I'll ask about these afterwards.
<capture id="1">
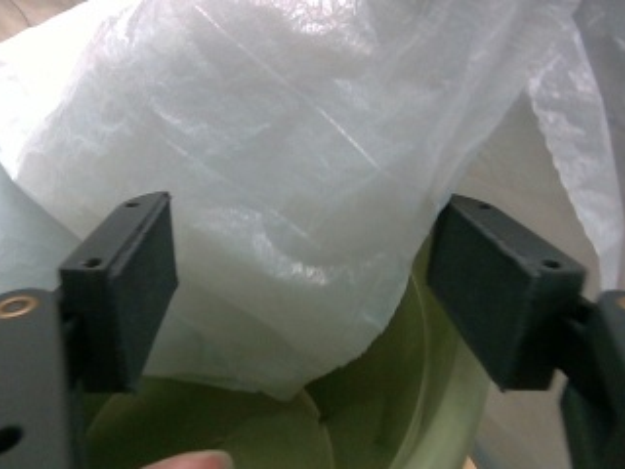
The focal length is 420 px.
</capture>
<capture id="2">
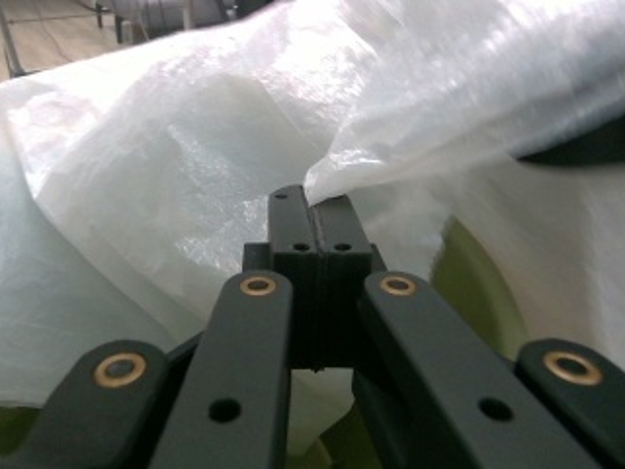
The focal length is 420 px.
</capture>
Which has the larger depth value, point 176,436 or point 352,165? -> Point 352,165 lies farther out.
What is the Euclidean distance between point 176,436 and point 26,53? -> I'd say 3.836m.
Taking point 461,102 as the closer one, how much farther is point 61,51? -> Close to 2.921m.
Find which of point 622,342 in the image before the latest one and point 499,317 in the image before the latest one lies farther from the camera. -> Point 499,317 in the image before the latest one is more distant.
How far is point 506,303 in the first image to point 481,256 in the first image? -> They're about 0.012m apart.
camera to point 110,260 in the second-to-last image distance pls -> It's 0.069m away.
